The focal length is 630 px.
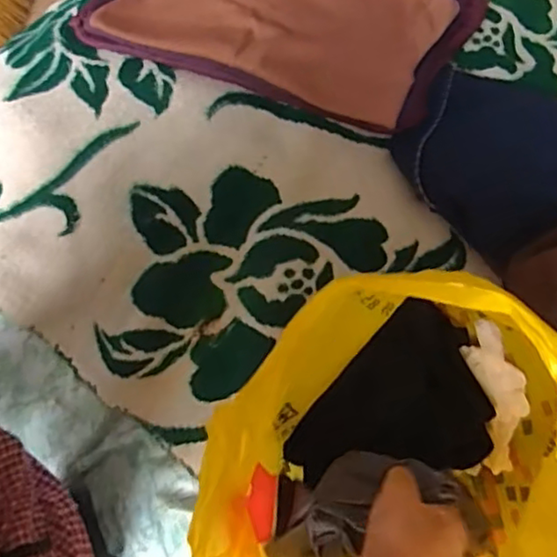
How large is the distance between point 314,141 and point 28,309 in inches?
16.68

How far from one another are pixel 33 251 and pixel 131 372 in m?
0.198

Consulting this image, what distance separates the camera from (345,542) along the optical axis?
1.780ft

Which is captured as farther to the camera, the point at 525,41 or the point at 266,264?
the point at 525,41

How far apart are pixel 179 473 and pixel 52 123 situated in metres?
0.485

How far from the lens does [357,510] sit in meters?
0.536

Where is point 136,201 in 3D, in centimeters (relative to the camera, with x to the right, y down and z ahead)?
(-18.3, -10.0, 79.7)

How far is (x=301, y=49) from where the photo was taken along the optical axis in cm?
82.0

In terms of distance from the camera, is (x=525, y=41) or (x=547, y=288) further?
(x=525, y=41)

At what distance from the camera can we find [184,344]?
0.762 metres

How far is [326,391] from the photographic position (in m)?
0.708

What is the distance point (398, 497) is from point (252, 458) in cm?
15.8

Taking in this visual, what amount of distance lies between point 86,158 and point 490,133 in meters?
0.535

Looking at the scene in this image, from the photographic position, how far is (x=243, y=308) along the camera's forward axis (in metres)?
0.775

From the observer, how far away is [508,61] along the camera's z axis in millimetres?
907

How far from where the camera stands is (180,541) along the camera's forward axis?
736mm

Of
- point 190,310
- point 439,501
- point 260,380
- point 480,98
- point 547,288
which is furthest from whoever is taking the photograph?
point 480,98

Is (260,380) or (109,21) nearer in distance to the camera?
(260,380)

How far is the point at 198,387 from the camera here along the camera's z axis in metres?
0.756

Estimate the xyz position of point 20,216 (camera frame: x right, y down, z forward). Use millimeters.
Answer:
(-337, -82, 810)

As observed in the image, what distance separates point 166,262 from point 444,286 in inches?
16.53

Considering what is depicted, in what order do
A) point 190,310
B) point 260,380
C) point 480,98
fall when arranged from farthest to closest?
1. point 480,98
2. point 190,310
3. point 260,380

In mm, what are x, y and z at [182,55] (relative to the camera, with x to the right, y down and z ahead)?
(-136, -313, 842)
